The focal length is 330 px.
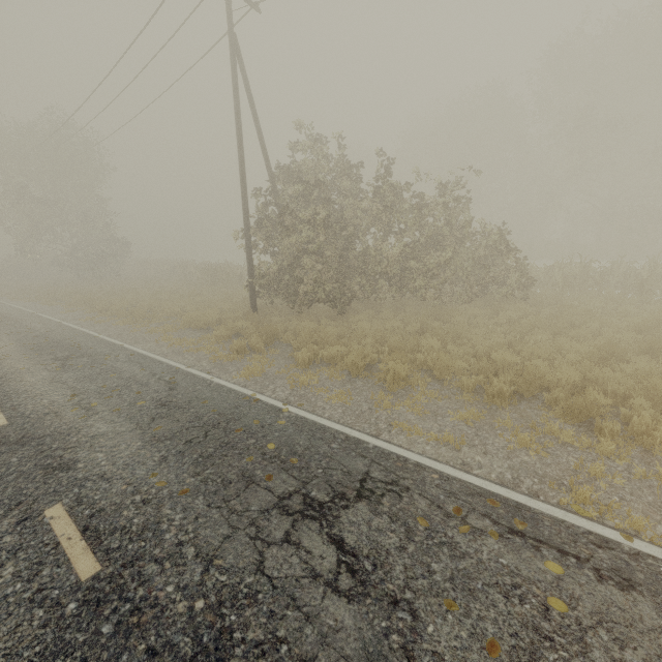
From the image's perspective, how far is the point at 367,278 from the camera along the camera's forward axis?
13.8 metres

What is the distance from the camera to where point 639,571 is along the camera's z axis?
3.17 m

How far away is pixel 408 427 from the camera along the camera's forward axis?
229 inches

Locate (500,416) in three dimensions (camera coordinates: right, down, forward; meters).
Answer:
(3.14, 1.59, 6.15)

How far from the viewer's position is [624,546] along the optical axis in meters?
3.43

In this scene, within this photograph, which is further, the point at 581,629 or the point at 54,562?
the point at 54,562

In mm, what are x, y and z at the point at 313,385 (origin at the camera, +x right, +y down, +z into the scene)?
(-406, 1292, 7875)

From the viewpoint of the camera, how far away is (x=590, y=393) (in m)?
5.84

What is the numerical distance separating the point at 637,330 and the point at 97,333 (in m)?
18.4

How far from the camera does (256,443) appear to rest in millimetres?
5426

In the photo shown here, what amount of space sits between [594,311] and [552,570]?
34.5 ft

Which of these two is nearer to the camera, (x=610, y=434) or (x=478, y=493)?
(x=478, y=493)

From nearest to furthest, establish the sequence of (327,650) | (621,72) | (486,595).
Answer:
1. (327,650)
2. (486,595)
3. (621,72)

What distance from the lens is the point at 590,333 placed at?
10.2 metres

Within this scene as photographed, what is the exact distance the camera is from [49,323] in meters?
15.4

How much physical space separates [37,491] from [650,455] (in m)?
8.80

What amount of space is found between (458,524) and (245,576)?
2.35 m

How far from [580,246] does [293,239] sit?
28.9 meters

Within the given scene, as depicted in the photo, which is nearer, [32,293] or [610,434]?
[610,434]

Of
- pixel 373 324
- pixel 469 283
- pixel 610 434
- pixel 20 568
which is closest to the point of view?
pixel 20 568
